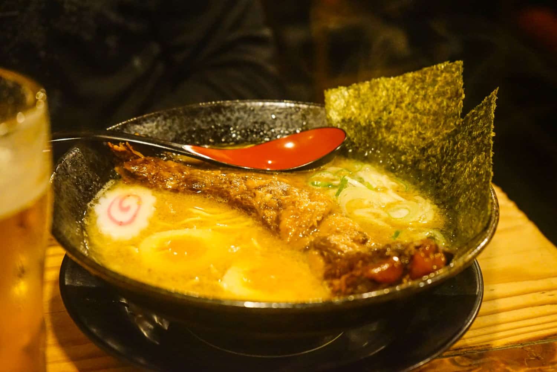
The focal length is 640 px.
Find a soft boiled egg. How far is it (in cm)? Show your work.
Position in the image: (272, 280)
Edge pixels: (221, 279), (322, 283)
Apparent size = sqrt((322 - 221)^2 + (283 - 279)^2) = 101 px
Actual size: about 4.9 cm
Depth = focal length * actual size / apparent size = 640 * 4.9 / 101 = 31.0 cm
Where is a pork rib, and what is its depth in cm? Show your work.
Position in the image: (293, 222)
Edge pixels: (109, 144), (429, 272)
Apparent size = sqrt((429 - 109)^2 + (272 - 144)^2) = 345 px
Actual size: about 19.2 cm
Depth = focal length * actual size / apparent size = 640 * 19.2 / 345 = 35.6 cm
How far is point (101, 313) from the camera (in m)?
0.307
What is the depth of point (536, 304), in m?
0.349
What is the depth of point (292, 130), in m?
0.462
